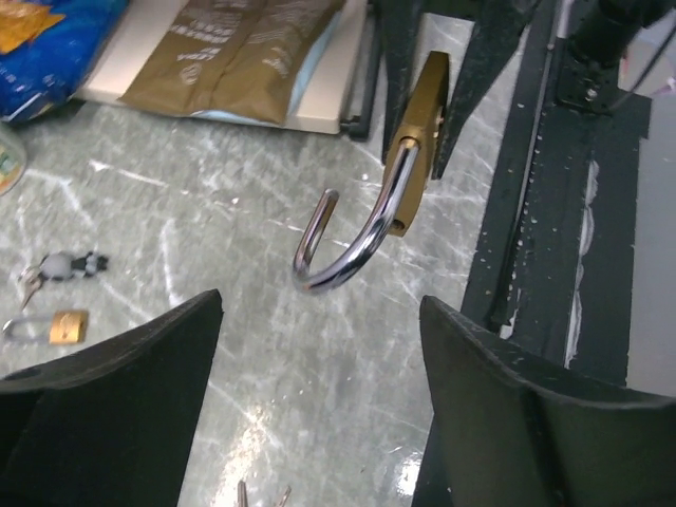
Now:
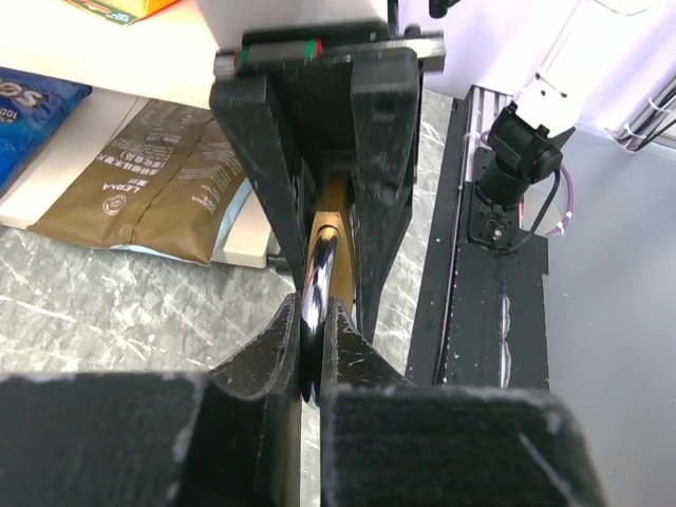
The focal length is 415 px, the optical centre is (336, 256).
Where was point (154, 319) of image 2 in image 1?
[236, 184]
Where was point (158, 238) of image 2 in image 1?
[235, 102]
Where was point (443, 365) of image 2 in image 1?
[518, 230]
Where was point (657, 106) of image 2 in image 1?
out of view
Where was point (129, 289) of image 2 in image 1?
[211, 158]
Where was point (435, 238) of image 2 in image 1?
[517, 103]
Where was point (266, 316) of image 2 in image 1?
[340, 181]
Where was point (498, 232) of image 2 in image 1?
[592, 93]
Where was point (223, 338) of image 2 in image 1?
[300, 201]
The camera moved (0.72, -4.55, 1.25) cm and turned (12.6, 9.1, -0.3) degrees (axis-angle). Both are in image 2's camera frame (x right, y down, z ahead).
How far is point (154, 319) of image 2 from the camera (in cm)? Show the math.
Same point in image 1: (236, 184)
Lens distortion: small
With the camera's turn undone = (236, 184) rotated by (-12.6, -9.1, 0.3) degrees = (165, 274)
Parallax in y = 274 - 319 = -45 px
Pixels from centre = 274 - 256 = 18 px
Depth = (focal length * move down - pixels from centre * move ahead) / parallax = (415 * (-4.55) - 18 * 1.25) / (-45) = (-1888.25 - 22.5) / (-45) = -1910.75 / (-45) = 42.5 cm
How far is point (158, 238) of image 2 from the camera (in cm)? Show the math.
Same point in image 1: (235, 102)
Lens distortion: small
With the camera's turn undone = (235, 102) rotated by (-12.6, -9.1, 0.3) degrees = (170, 194)
Parallax in y = 194 - 238 = -44 px
Pixels from centre = 194 - 256 = -62 px
Depth = (focal length * move down - pixels from centre * move ahead) / parallax = (415 * (-4.55) - (-62) * 1.25) / (-44) = (-1888.25 - (-77.5)) / (-44) = -1810.75 / (-44) = 41.2 cm
